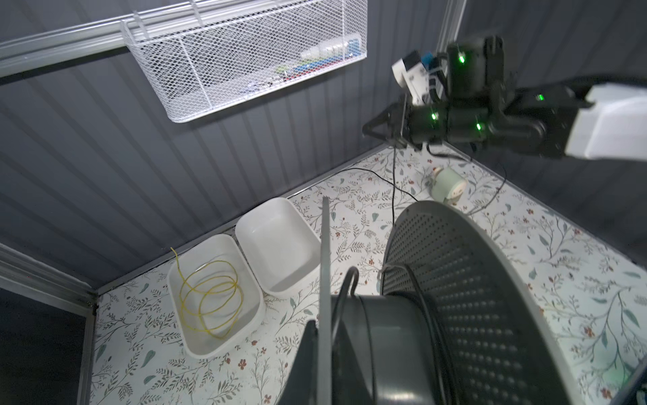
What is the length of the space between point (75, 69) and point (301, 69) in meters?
0.363

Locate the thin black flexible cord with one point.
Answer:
(393, 176)

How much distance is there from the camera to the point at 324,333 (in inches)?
2.76

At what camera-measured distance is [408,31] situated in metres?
0.635

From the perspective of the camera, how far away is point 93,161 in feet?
1.469

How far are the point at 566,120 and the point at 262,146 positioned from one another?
571 mm

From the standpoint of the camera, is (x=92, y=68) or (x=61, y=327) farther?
(x=61, y=327)

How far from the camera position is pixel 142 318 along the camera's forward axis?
21.04 inches

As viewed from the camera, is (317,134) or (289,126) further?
(317,134)

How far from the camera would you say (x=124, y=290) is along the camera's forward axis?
1.910ft

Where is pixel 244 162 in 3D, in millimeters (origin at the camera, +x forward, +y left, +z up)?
(620, 218, 102)

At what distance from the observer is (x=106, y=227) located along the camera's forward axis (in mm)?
537

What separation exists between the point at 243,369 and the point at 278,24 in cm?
58.6

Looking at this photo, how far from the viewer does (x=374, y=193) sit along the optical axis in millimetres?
698

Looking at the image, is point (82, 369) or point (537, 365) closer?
point (537, 365)

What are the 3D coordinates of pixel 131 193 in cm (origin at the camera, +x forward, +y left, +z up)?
(51.8, 44.1, 2.0)

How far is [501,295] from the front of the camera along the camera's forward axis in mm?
79

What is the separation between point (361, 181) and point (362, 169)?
5.6 centimetres
